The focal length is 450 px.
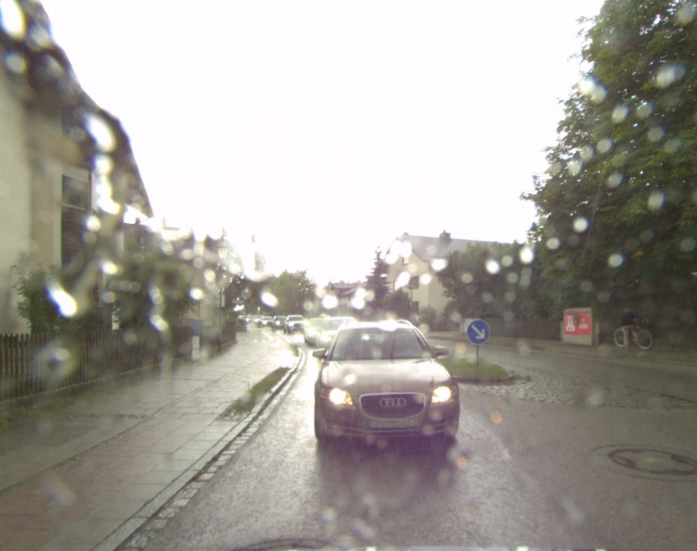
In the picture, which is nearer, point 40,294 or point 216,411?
point 216,411

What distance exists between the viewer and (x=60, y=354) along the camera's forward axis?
24.5 ft

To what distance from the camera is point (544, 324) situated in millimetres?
21753

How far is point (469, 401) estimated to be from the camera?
805cm

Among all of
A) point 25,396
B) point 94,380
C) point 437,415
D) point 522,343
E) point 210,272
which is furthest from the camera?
point 210,272

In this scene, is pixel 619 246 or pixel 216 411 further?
pixel 619 246

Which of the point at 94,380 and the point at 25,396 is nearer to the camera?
the point at 25,396

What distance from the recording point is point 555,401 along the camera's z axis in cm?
775

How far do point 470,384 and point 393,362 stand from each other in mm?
3723

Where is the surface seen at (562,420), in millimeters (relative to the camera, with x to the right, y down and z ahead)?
(3195, 2148, 6279)

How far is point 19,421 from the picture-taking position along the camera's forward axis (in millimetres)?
6445

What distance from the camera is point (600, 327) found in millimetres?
18058

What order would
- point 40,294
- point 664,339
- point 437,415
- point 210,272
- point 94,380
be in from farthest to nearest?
point 210,272 → point 664,339 → point 40,294 → point 94,380 → point 437,415

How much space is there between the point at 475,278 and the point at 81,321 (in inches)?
829

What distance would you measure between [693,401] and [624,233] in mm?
9558

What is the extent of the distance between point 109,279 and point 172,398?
10.2 meters

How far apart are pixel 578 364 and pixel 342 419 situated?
10.9 metres

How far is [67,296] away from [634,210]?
14957 mm

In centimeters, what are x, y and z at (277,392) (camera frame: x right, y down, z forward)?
(-146, 251, 942)

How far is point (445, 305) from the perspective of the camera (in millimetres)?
44798

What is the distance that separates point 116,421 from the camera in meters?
6.71

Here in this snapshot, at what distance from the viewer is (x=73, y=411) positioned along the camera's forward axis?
23.8 ft

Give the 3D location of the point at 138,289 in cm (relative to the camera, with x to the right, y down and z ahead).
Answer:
(-674, 52, 1505)
